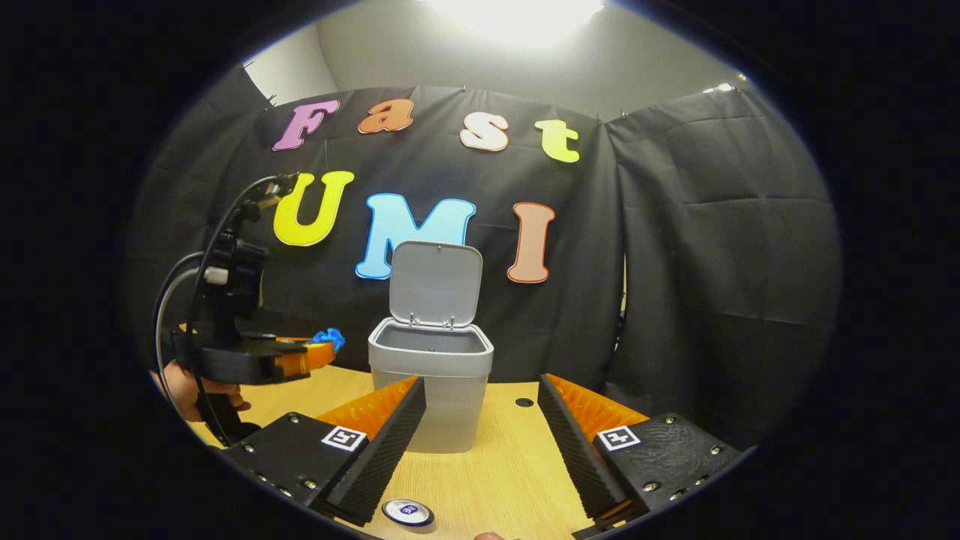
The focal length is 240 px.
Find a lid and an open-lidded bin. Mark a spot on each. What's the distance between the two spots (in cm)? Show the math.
Lid: pixel (435, 268), depth ≈ 48.8 cm
Open-lidded bin: pixel (428, 343), depth ≈ 51.5 cm
Gap across the image ≈ 19.3 cm
Depth gap = 51.5 - 48.8 = 2.7 cm
Total distance = √(gap across the image² + depth gap²) = √(19.3² + 2.7²) = 19.5 cm
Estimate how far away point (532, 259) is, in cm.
78.5
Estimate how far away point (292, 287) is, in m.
0.62
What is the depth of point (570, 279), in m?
0.82
